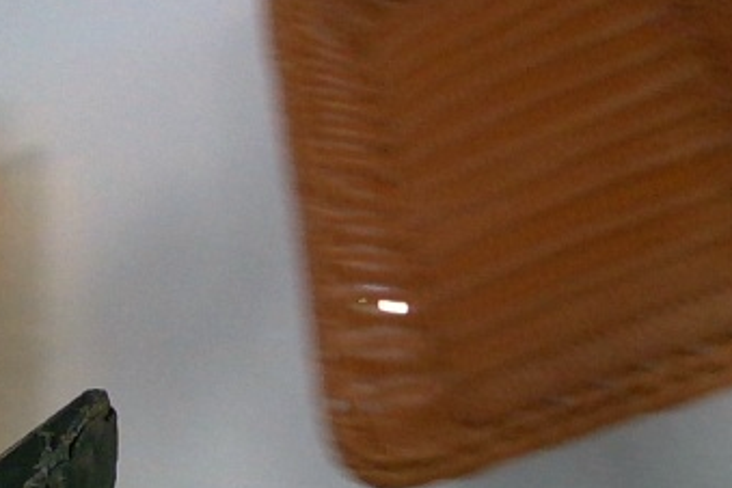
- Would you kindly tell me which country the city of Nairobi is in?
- Nairobi is in Kenya.
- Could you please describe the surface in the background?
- A plain, pale grey-white surface.
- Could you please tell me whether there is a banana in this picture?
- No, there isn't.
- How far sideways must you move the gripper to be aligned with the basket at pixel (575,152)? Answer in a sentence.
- With respect to the gripper tips, the lateral displacement of the basket at pixel (575,152) is 7.6 cm right.
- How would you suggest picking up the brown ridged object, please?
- Grip it gently by its edge.
